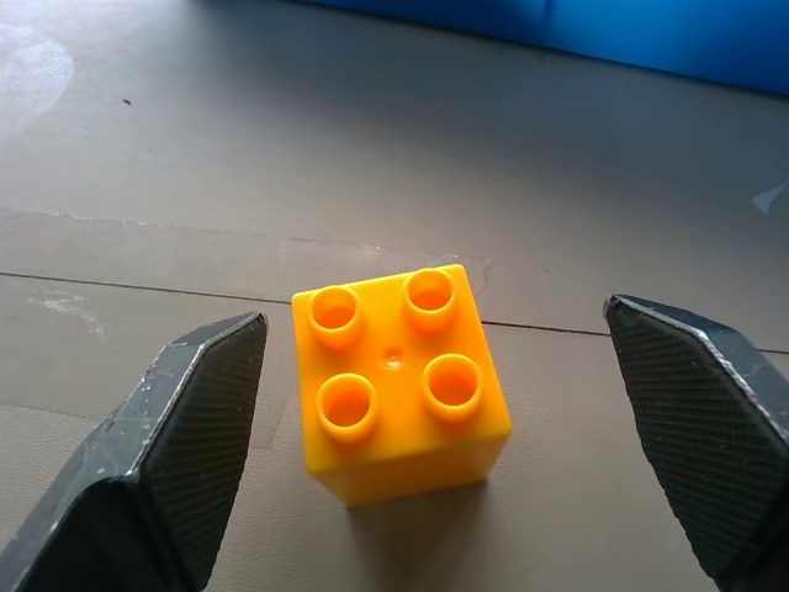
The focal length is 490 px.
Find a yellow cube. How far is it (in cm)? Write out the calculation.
Pixel: (397, 379)
Endpoints: (301, 404), (494, 366)
Size in the image = sqrt((494 - 301)^2 + (404 - 366)^2) = 197 px
Real size ≈ 3.5 cm
Distance = focal length * real size / size in the image = 490 * 3.5 / 197 = 8.7 cm
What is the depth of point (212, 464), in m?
0.072
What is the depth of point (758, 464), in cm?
5.9
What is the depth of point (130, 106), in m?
0.194
